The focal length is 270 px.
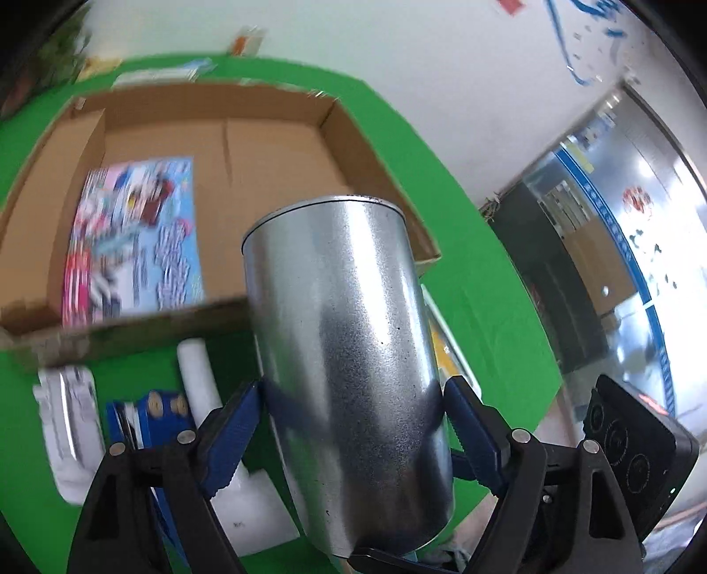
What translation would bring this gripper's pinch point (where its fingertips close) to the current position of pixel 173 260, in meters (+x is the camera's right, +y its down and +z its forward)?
(-0.142, -0.071, 0.048)

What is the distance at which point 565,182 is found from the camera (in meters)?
1.687

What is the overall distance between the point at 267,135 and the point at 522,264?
8.596 ft

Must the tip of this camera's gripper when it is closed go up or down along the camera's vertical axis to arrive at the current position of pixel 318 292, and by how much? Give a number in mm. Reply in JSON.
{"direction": "up", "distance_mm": 40}

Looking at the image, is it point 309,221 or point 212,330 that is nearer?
point 309,221

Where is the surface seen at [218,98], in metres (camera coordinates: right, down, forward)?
(-0.210, -0.320, 0.290)

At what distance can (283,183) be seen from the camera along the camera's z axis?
0.311 m

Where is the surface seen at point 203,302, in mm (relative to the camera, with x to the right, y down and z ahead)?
(-98, -2, 158)

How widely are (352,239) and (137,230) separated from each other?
195 millimetres

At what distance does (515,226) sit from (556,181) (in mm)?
650

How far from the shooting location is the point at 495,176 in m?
1.917

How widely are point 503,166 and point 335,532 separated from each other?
2.447 m

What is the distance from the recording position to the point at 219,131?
1.010 ft

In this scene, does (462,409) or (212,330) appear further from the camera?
(212,330)

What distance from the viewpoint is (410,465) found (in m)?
0.088

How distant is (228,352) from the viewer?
0.698ft

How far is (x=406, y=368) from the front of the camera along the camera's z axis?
10.0 cm

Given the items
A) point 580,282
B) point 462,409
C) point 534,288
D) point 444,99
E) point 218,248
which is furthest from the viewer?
point 534,288

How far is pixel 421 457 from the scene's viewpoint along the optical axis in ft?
0.298

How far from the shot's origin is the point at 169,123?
0.272 m

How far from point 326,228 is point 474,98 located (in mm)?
1601

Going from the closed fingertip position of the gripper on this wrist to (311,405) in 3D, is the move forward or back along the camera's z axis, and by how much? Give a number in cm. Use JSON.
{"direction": "back", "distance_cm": 3.6}

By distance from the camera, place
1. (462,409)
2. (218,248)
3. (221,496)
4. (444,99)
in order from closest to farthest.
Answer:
(462,409), (221,496), (218,248), (444,99)

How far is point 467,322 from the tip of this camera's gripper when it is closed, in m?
0.319

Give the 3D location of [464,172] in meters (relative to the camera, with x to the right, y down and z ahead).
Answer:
(0.822, -0.993, 1.735)

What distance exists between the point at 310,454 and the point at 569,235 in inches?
104.67

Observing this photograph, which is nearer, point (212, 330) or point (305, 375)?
point (305, 375)
